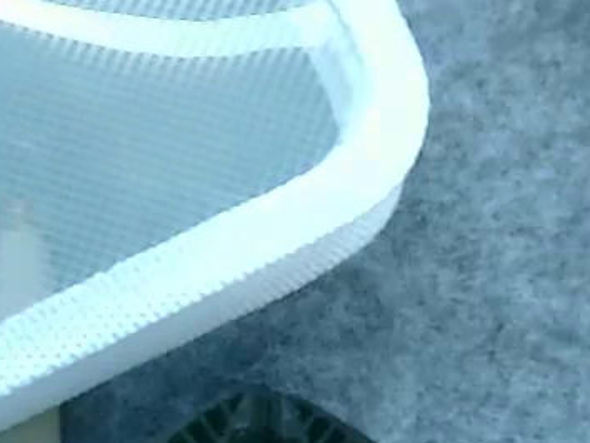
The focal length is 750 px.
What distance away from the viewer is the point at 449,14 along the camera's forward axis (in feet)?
0.496

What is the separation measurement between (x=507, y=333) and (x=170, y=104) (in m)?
0.075

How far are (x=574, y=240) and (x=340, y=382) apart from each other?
0.170 feet

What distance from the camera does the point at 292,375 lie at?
138mm

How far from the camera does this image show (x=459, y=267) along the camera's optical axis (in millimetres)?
140

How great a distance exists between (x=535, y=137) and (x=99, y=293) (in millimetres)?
87

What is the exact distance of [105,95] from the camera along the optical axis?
14.0 cm

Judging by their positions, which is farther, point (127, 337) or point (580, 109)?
point (580, 109)

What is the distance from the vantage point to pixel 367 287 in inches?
5.51

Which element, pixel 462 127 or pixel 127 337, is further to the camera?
pixel 462 127

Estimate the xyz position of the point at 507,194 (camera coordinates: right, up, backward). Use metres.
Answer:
(0.041, 0.005, -0.143)

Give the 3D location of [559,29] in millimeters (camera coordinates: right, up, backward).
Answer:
(52, 38, -148)

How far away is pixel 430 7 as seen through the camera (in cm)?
15.2

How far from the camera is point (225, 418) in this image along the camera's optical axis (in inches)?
4.45

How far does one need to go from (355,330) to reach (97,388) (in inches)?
1.88

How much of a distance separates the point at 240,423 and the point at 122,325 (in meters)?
0.023

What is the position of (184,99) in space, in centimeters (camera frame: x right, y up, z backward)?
(-2.0, 2.3, -14.2)

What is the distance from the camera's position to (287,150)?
0.464 feet

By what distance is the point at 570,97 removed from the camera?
0.483 feet

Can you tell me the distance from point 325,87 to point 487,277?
0.048m
